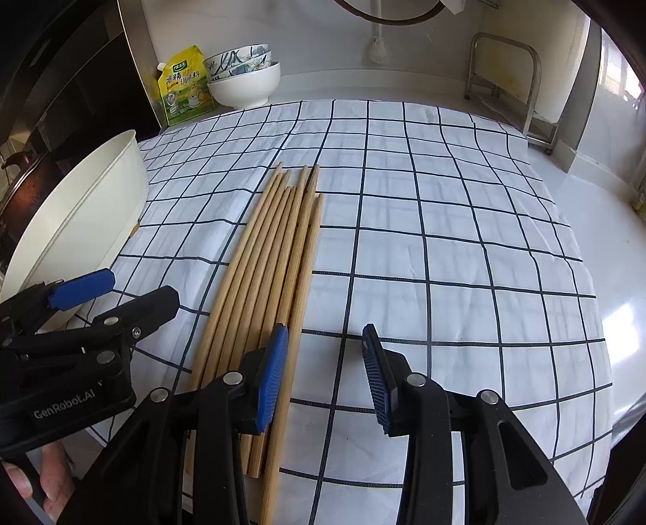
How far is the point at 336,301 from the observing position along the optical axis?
5.60 inches

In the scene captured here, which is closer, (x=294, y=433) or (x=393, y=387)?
(x=393, y=387)

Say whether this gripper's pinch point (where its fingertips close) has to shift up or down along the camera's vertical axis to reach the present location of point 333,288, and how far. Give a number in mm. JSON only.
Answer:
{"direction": "up", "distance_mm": 29}

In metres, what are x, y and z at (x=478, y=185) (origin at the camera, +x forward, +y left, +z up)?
(0.188, -0.143, 0.084)

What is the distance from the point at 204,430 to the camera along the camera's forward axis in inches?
2.07

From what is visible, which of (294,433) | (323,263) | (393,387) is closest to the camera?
(393,387)

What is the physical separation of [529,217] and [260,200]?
0.24 metres

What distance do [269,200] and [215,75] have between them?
309 mm

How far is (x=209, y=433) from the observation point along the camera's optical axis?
0.05 metres

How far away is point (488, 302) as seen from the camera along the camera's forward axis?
0.13m

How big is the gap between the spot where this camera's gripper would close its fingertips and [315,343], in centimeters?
0.6

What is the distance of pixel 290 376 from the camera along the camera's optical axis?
12.0 centimetres

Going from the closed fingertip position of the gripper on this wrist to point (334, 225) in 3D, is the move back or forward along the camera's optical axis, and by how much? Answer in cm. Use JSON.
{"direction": "forward", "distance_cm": 4.6}

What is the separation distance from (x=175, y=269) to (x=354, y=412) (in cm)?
15.9

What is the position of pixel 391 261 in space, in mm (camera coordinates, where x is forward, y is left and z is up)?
(153, -43, 9)

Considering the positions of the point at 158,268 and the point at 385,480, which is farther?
the point at 158,268

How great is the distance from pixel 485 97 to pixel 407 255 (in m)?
0.46

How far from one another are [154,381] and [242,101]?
0.43m

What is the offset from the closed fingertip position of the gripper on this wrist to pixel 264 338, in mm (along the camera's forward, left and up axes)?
(0, 34, 2)

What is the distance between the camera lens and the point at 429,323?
12.8 cm

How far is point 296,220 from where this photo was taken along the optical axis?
0.585 ft

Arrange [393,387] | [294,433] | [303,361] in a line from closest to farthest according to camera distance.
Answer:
[393,387] < [294,433] < [303,361]

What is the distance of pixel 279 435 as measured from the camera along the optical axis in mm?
102

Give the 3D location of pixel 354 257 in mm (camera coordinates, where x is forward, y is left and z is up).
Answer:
(158, -19, 12)

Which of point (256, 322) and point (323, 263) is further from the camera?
point (323, 263)

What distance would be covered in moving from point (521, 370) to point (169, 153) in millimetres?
478

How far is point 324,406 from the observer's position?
110 millimetres
